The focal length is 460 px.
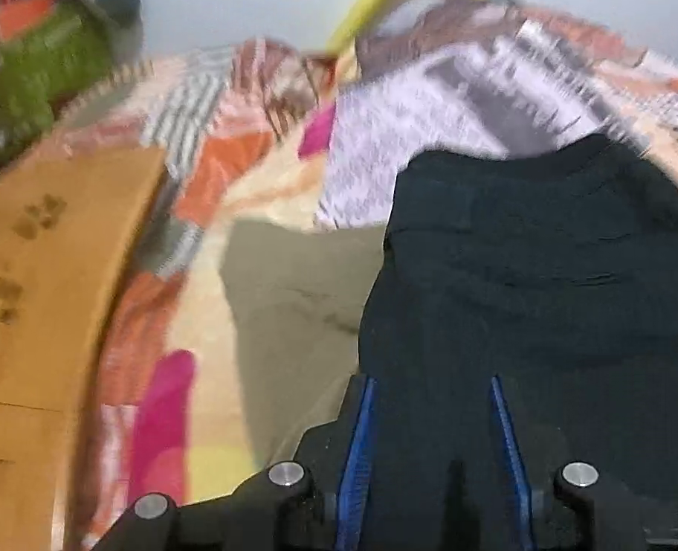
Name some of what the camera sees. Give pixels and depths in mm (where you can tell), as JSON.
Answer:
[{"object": "dark pants", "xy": [566, 315], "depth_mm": 193}, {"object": "wooden board", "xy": [16, 330]}]

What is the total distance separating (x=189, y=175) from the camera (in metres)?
0.603

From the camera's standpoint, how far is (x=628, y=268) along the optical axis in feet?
0.660

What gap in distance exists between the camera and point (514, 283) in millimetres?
208

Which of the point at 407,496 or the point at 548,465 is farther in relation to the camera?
the point at 407,496

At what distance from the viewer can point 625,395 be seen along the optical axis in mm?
168

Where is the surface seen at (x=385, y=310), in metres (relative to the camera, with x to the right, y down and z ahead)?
(0.021, 0.016, 0.207)

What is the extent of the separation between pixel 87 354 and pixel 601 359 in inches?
14.77

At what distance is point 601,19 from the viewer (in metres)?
1.071

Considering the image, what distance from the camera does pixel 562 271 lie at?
0.209 m

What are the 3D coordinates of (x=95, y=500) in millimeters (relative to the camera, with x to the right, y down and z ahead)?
(-208, 177, 301)

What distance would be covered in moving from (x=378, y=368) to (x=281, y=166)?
0.325m

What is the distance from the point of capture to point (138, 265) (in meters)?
0.487

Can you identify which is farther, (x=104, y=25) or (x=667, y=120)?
(x=104, y=25)

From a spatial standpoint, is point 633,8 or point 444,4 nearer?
point 444,4

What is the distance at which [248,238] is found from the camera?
0.280 meters

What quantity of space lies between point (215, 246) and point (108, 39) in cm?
128.3

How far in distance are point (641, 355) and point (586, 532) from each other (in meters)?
0.156
